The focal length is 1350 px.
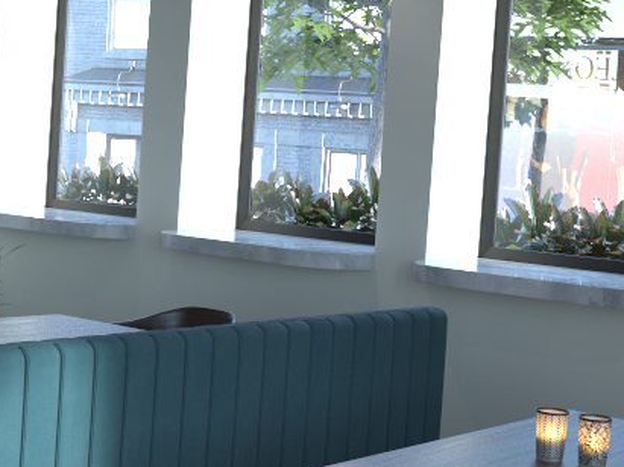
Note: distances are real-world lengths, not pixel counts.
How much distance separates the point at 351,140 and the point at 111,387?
390cm

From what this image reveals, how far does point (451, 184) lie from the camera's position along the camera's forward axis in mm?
6387

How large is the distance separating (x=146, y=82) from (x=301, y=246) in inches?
57.7

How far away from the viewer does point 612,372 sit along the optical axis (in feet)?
18.7

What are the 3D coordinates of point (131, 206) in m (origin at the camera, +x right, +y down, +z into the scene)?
(-1.09, -0.16, 8.15)

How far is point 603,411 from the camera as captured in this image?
5.72 meters

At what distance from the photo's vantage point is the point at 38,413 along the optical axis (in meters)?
3.22

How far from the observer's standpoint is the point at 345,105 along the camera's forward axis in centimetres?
716

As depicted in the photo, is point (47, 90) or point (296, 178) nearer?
point (296, 178)

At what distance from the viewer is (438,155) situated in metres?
6.27

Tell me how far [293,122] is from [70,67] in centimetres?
185

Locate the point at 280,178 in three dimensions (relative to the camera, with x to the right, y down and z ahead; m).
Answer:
(-0.18, -0.31, 7.44)

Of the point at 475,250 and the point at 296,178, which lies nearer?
the point at 475,250

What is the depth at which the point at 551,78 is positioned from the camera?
6411mm

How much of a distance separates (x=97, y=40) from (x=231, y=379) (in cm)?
495

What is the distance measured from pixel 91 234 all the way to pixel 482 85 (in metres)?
2.29

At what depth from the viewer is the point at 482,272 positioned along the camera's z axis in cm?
575

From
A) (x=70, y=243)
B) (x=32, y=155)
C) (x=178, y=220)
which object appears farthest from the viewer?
(x=32, y=155)

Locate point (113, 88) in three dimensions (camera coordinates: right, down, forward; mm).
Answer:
(-1221, -891, 8246)

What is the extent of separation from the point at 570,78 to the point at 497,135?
1.52 feet

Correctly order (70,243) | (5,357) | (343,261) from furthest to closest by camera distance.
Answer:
(70,243), (343,261), (5,357)

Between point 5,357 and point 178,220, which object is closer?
point 5,357

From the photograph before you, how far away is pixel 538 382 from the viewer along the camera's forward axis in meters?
5.91
